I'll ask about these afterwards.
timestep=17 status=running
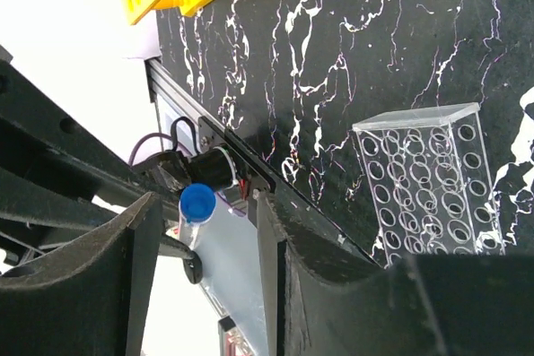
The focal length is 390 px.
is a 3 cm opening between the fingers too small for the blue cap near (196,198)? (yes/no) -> no
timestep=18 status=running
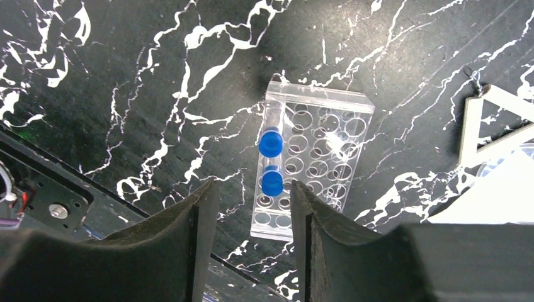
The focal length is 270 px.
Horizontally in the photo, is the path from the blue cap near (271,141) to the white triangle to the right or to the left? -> right
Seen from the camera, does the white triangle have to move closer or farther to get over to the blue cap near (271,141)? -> closer
